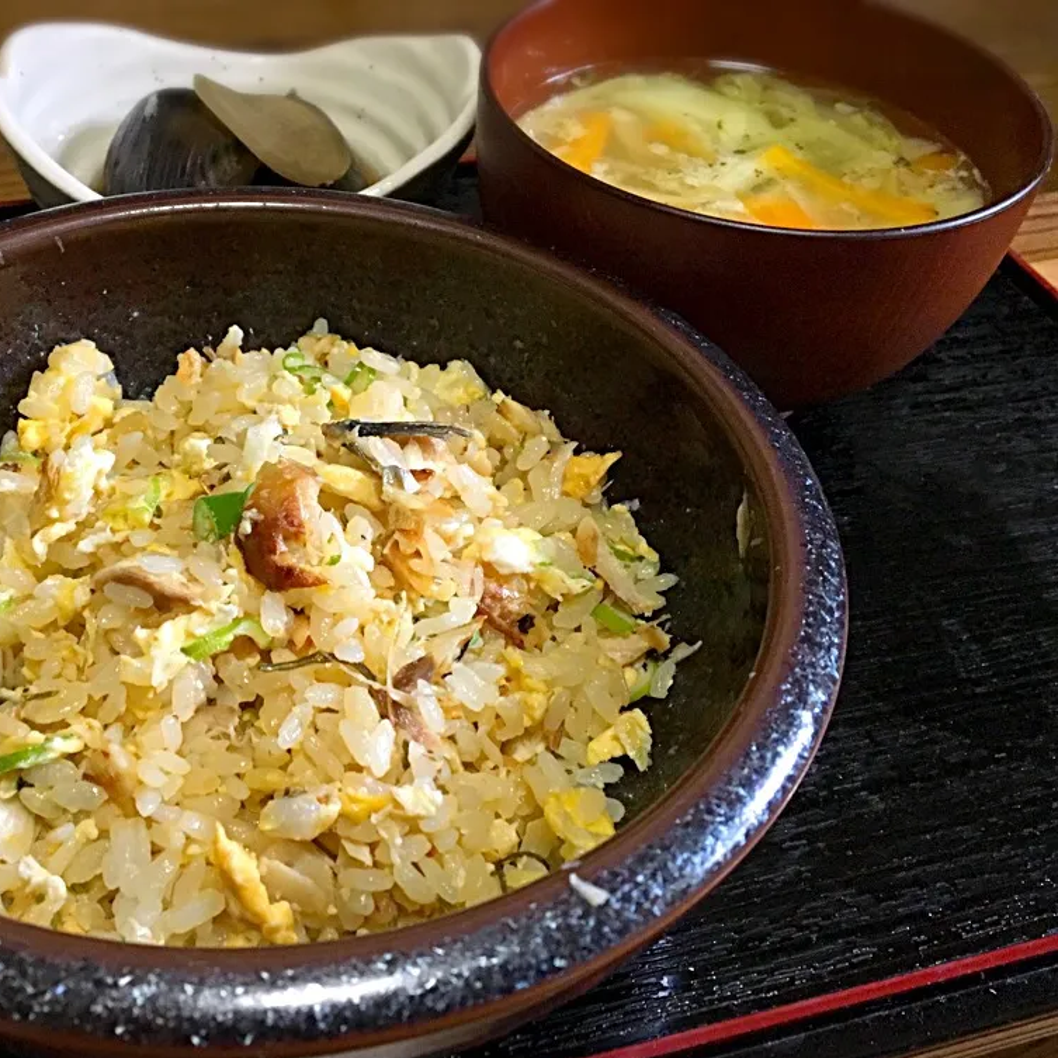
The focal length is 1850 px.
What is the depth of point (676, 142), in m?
0.428
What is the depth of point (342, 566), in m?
0.342
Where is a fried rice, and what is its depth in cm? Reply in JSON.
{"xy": [247, 651], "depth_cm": 33.8}
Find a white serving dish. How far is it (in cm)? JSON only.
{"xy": [128, 65], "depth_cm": 47.5}
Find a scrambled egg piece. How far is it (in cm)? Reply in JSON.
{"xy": [253, 888], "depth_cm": 30.7}
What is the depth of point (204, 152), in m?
0.436
